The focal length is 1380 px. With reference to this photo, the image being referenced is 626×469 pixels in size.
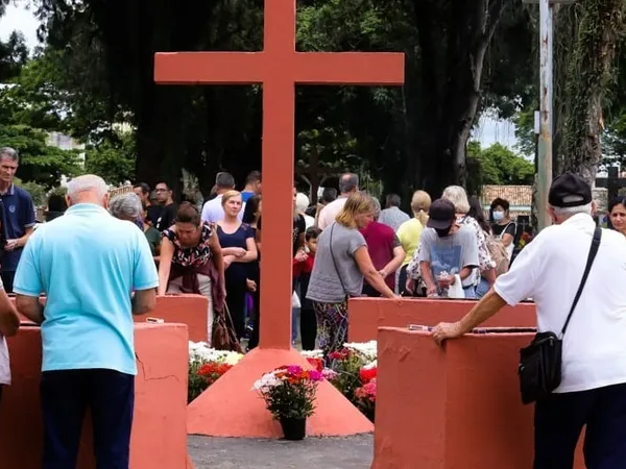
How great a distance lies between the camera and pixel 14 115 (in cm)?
5876

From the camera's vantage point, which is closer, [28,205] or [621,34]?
[28,205]

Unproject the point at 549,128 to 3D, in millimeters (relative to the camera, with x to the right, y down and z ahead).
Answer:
(3505, -1571, 20580)

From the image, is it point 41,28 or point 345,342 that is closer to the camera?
point 345,342

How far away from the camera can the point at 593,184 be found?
23.9 meters

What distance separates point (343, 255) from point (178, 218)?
1.41m

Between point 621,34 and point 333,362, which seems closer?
point 333,362

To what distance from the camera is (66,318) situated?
6.26 metres

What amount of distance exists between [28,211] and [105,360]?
4.47 metres

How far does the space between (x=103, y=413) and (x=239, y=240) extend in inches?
243

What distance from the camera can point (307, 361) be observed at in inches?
387

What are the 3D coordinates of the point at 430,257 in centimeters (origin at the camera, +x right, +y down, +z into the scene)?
(95, 19, 1126)

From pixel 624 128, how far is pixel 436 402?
48174 mm

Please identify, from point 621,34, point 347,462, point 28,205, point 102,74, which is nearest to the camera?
point 347,462

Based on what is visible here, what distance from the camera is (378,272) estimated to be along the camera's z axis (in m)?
11.5

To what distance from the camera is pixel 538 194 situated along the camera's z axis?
20984mm

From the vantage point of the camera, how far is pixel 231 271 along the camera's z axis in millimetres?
12473

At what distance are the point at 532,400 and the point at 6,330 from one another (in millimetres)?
2409

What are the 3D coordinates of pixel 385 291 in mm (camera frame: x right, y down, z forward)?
(573, 450, 10949)

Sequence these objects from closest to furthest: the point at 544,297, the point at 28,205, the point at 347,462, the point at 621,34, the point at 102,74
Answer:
the point at 544,297 → the point at 347,462 → the point at 28,205 → the point at 621,34 → the point at 102,74

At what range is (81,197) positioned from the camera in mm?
6513

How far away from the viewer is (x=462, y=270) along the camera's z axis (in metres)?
11.2

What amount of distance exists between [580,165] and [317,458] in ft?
48.0
